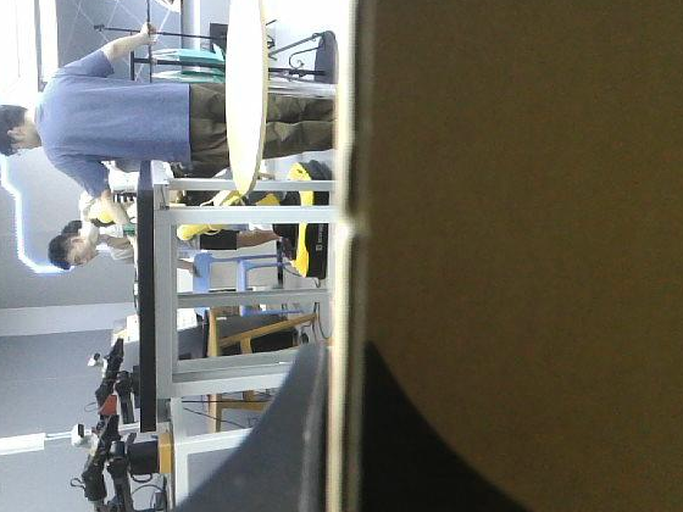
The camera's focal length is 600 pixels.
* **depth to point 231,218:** 6.3 ft
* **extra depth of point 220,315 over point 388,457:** 12.1 ft
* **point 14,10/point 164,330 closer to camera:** Point 164,330
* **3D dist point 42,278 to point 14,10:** 7.8 ft
